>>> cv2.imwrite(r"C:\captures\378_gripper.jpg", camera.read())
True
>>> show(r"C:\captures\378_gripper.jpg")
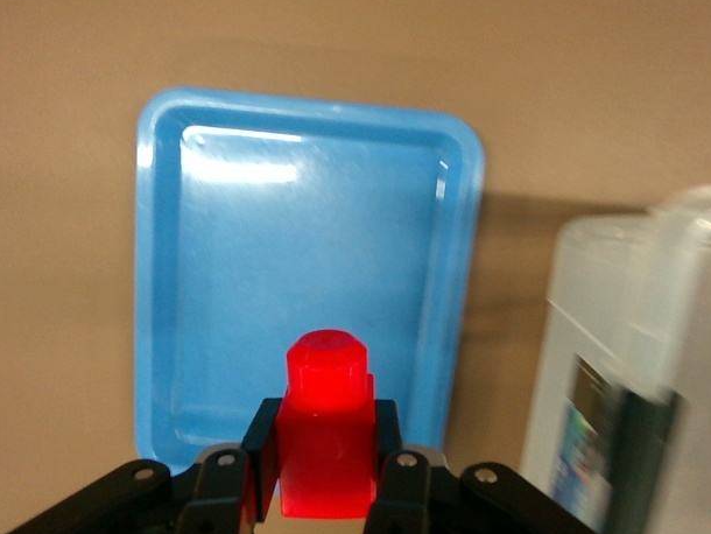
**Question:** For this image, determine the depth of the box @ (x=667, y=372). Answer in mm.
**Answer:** 220 millimeters.

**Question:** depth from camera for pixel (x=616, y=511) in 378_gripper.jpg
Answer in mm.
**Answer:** 233 millimeters.

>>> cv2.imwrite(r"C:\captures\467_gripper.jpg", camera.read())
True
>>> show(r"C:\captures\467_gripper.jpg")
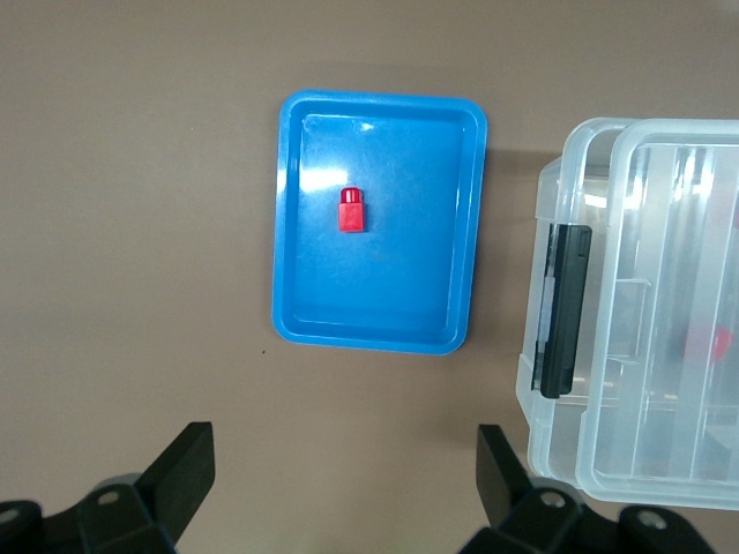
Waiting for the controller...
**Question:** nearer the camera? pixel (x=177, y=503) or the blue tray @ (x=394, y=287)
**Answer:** Pixel (x=177, y=503).

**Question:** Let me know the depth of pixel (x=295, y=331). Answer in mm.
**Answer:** 619 millimeters.

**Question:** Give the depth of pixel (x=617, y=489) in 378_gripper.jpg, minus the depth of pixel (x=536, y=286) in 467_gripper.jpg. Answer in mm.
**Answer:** -350 millimeters.

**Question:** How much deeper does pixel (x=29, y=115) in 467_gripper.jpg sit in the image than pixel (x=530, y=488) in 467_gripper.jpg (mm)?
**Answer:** 496 millimeters.

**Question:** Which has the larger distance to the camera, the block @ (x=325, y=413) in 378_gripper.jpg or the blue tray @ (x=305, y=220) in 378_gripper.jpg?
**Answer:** The blue tray.

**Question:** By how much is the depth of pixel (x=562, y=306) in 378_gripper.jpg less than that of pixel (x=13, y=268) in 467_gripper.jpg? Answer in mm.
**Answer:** 284 millimeters.

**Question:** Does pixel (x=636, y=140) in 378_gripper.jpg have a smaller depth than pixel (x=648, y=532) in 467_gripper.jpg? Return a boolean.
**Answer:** False

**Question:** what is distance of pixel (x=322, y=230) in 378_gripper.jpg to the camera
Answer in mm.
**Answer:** 381 millimeters.

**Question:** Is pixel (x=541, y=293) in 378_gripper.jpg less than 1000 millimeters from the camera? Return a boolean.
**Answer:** True

